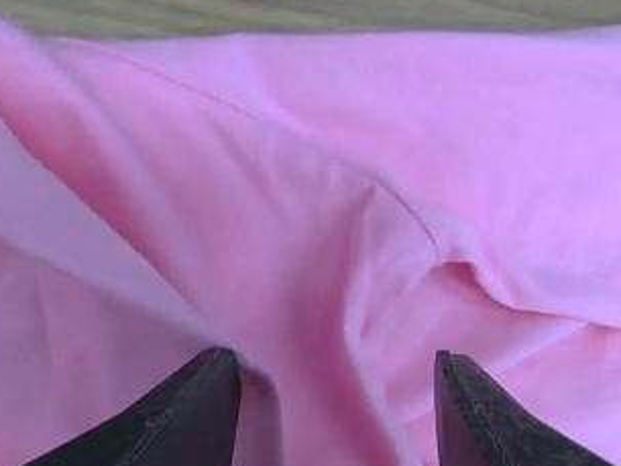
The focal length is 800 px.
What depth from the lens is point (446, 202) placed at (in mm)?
218

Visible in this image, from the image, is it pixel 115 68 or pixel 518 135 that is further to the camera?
pixel 518 135

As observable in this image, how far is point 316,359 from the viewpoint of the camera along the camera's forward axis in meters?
0.193

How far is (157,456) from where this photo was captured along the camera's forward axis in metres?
0.097

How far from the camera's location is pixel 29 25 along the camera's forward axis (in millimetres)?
196

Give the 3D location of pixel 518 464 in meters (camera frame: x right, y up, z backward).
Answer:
(0.023, -0.026, -0.087)

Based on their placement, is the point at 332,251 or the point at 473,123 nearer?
the point at 332,251

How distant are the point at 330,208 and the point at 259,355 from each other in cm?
4.0

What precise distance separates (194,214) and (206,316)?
0.082 ft

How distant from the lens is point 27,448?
18.7 cm

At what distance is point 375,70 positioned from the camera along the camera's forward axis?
8.29 inches

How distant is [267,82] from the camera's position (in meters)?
0.204

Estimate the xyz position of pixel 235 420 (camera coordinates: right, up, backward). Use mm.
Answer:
(-14, -36, -154)

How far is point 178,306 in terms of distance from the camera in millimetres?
186

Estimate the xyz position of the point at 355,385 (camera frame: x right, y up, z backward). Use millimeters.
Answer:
(11, -36, -187)

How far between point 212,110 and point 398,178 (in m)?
0.051

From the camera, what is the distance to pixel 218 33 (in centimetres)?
20.8

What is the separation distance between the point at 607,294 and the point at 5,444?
16.1cm

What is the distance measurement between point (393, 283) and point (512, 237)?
49 millimetres

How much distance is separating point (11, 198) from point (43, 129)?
0.018 metres

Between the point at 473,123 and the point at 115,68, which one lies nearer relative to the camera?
the point at 115,68
